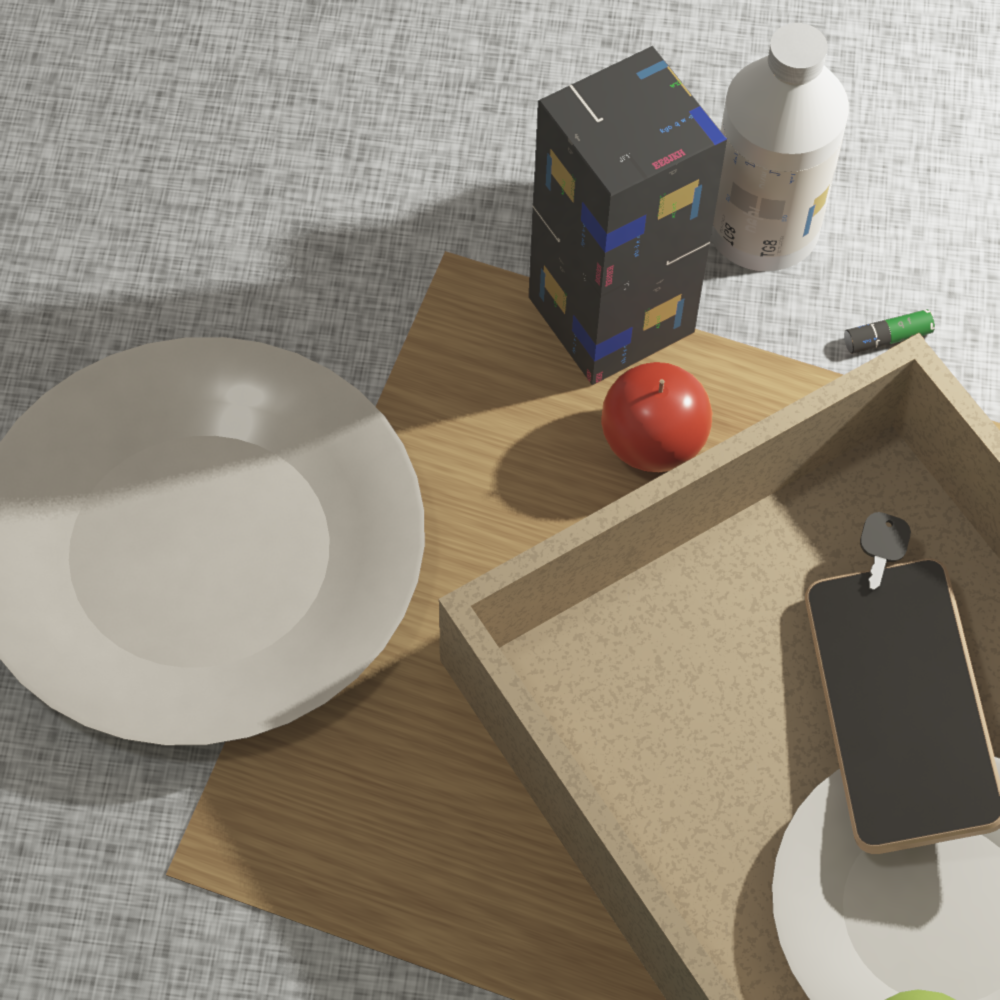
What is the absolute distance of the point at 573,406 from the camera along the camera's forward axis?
1.301m

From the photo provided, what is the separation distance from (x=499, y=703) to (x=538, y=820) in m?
0.073

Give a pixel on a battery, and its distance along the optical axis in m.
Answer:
(889, 331), 1.313 m

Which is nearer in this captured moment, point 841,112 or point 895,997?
point 895,997

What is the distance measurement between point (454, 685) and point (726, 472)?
181 mm

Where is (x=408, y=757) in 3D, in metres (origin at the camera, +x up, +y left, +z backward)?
(-0.133, 0.047, -1.200)

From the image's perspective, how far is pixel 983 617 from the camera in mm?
1240

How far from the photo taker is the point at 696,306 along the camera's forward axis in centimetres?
129.8

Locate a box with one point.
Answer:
(622, 212)

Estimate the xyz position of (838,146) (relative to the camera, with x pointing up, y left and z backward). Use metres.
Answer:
(0.193, -0.185, -1.269)

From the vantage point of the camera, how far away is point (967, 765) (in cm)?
115.9

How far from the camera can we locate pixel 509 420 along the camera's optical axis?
1296mm

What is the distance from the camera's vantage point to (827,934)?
1.147 meters

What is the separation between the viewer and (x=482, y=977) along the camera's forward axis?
1.146 meters

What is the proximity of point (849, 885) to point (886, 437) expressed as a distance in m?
0.264

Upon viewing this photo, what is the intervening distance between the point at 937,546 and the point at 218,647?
15.40 inches

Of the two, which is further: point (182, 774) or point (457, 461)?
point (457, 461)

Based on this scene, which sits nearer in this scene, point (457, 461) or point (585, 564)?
point (585, 564)

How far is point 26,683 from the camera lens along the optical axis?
1191 mm
